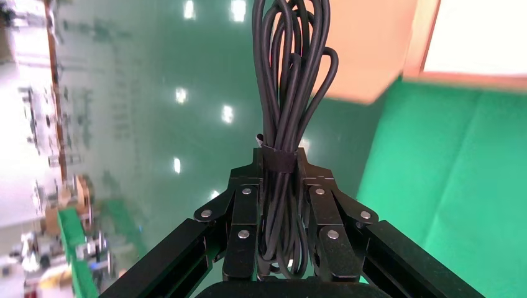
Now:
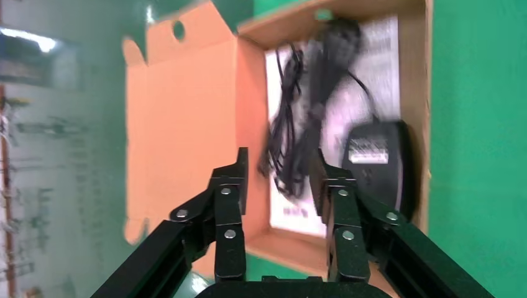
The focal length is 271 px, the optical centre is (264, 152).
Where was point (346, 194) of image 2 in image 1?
on the gripper
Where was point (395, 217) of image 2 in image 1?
on the gripper
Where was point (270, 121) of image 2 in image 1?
out of view
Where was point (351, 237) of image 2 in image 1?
on the gripper
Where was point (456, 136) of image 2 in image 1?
out of view
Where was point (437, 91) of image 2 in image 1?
out of view
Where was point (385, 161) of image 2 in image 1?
out of view
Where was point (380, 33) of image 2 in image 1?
out of view
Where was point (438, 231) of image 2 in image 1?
out of view
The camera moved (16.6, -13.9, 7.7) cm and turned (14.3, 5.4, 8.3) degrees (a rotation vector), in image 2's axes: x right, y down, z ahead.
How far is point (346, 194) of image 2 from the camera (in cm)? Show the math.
In image 1: it moves with the camera, so can't triangulate
Depth ≈ 11.8 cm
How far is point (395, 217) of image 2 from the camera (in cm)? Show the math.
In image 1: it moves with the camera, so can't triangulate
Depth ≈ 10.5 cm
